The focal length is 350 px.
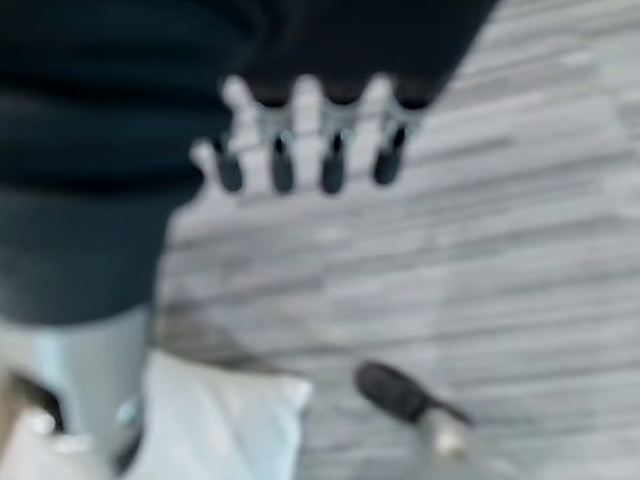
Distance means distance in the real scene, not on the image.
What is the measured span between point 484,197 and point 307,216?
0.314 meters

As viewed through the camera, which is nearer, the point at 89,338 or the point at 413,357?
the point at 89,338

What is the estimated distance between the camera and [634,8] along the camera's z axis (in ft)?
2.305

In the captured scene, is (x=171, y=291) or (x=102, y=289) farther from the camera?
(x=171, y=291)

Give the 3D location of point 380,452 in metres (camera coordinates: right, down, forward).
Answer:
(0.090, 0.314, 0.520)

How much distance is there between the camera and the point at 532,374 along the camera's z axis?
52.7 cm

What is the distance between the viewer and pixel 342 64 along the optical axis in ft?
0.264

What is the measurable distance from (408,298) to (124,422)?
1.677ft

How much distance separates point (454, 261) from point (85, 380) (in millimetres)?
573

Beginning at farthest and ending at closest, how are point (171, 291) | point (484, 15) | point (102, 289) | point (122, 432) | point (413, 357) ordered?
point (171, 291), point (413, 357), point (122, 432), point (102, 289), point (484, 15)

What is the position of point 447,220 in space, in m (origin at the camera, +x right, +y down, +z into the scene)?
(0.221, -0.033, 0.624)

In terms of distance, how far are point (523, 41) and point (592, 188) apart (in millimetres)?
332

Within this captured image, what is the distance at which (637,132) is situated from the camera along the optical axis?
623mm

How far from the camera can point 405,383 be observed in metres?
0.540

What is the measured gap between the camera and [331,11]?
0.229ft

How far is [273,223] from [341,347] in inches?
10.43

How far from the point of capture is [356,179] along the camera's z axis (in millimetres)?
684

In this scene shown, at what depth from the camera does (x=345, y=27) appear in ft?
0.238

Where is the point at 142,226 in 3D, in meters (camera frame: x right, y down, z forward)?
(-0.048, -0.004, 0.097)

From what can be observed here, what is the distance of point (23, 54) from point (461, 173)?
0.668 metres

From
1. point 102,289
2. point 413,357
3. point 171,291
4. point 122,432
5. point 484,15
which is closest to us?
point 484,15

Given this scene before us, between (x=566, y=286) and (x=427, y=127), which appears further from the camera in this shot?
(x=427, y=127)

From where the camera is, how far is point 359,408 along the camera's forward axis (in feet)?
1.788
